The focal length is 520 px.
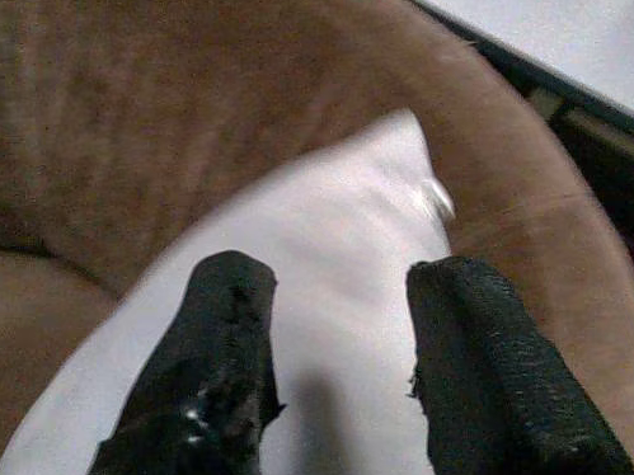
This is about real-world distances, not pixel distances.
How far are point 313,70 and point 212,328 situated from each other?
0.35 m

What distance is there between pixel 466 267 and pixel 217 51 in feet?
1.23

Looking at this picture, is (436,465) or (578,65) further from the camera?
(578,65)

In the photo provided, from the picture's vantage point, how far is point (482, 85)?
0.39m

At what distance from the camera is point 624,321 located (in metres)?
0.31

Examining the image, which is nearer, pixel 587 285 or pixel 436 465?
pixel 436 465

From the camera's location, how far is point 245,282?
0.268 feet

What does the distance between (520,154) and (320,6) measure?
194 mm

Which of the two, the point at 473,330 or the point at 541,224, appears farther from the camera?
the point at 541,224

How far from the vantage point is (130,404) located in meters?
0.06

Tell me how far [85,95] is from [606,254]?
42.7 cm

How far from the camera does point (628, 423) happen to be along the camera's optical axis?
280 mm

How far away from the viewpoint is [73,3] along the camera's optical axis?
1.390ft

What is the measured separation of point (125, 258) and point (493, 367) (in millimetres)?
472

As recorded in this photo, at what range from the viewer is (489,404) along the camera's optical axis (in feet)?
0.21

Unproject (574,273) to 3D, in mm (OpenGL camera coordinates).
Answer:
(158, -22, -319)

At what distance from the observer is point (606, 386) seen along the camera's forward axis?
0.29 metres

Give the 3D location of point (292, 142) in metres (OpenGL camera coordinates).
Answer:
(-0.020, 0.073, -0.395)

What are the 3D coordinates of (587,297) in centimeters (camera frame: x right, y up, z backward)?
(16.2, -3.6, -31.2)

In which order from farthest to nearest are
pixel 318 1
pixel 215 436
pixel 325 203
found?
pixel 318 1
pixel 325 203
pixel 215 436

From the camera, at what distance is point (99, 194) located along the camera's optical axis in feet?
1.54

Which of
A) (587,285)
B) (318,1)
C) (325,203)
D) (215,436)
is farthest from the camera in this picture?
(318,1)

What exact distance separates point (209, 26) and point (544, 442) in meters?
0.42
